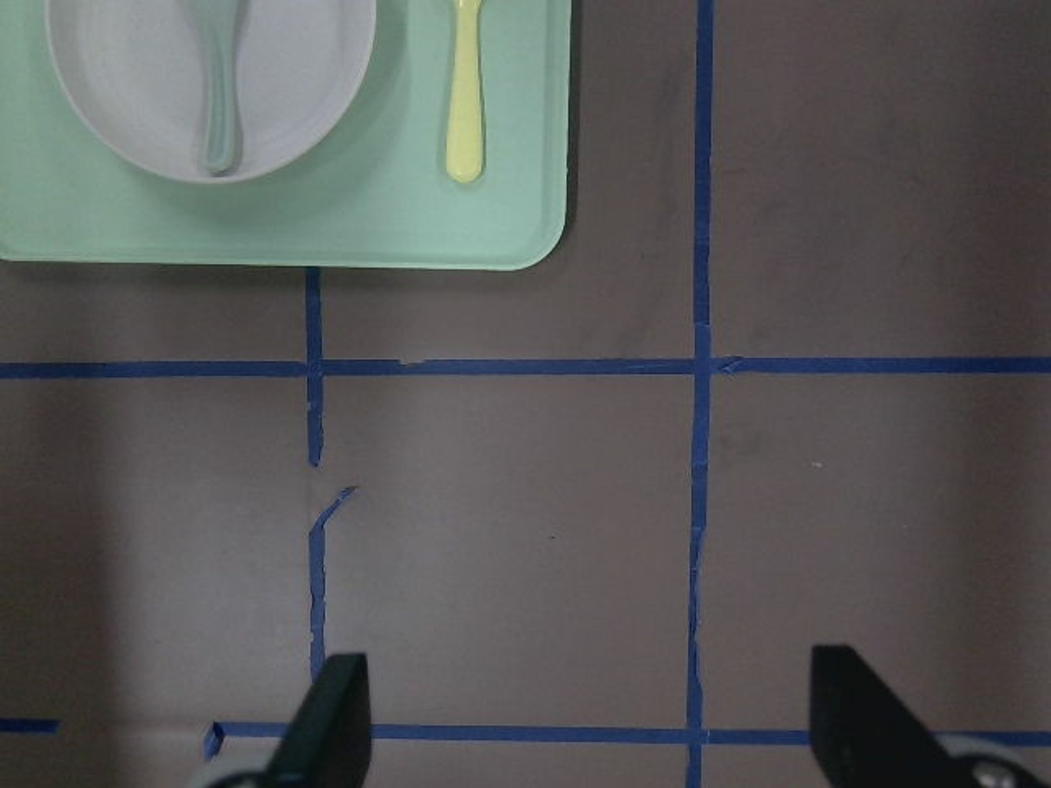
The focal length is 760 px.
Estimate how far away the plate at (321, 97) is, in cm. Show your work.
True size ~ 17.4 cm
Opposite edges: (63, 91), (357, 91)
Size in the image = 357 - 63 = 294 px
Depth = focal length * true size / size in the image = 760 * 17.4 / 294 = 45.0 cm
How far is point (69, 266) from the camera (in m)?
0.484
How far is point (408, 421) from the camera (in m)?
0.479
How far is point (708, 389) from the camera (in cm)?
47.1
